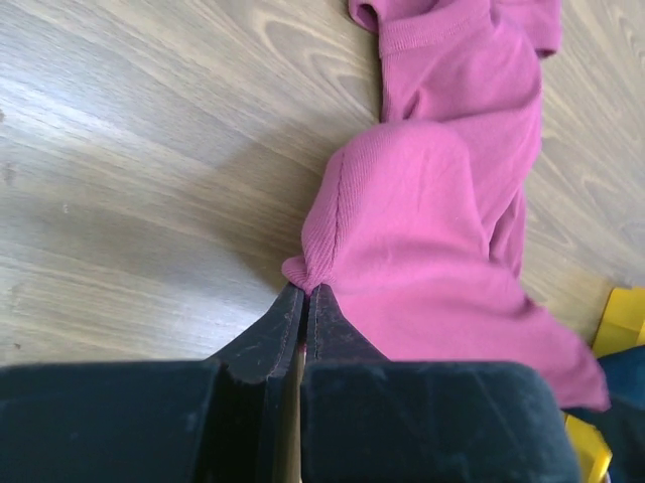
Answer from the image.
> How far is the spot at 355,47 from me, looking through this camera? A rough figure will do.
0.27 m
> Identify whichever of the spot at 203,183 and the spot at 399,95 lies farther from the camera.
the spot at 399,95
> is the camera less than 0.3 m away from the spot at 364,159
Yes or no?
yes
